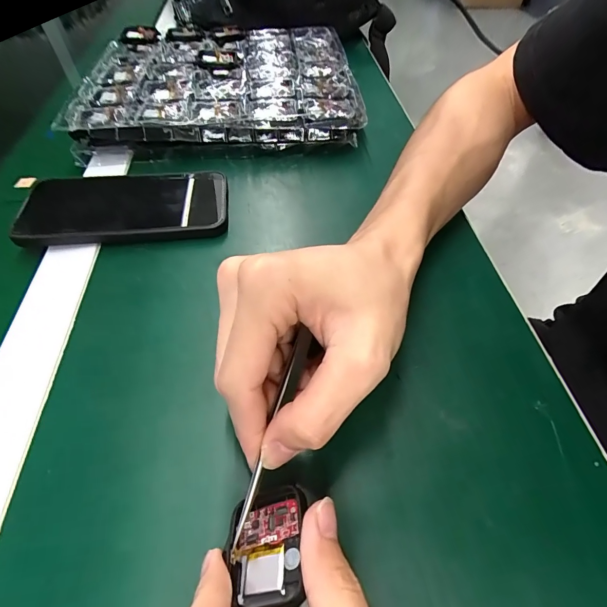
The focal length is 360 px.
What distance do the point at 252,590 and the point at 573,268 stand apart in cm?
138.3

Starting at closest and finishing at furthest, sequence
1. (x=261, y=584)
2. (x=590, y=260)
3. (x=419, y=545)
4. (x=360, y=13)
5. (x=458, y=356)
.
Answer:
(x=261, y=584)
(x=419, y=545)
(x=458, y=356)
(x=360, y=13)
(x=590, y=260)

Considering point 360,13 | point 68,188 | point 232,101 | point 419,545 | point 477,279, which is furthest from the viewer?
point 360,13

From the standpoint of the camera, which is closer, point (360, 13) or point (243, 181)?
point (243, 181)

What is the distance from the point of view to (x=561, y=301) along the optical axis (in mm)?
1106

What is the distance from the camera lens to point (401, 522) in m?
0.168

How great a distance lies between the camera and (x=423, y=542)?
16.3 centimetres

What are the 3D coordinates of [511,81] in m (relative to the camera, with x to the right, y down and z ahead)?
(0.178, -0.190, 0.307)

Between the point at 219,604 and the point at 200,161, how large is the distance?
0.350 metres

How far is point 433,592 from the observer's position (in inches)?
5.98

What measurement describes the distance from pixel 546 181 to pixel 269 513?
1515 mm

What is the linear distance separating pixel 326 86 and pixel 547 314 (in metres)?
1.057

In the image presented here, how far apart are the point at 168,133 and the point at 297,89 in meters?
0.134

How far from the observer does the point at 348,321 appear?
0.162 metres

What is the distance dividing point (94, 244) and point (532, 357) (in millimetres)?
317

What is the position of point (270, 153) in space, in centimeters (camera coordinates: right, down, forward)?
(-3.3, -15.0, 35.9)

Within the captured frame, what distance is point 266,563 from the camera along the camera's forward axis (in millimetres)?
146

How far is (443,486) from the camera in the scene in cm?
18.0

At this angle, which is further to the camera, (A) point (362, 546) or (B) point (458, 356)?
(B) point (458, 356)

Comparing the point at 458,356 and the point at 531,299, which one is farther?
the point at 531,299

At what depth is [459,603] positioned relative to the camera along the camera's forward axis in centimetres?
15.0

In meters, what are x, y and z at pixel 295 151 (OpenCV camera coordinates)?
(-0.008, -0.152, 0.359)

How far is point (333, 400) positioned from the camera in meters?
0.150
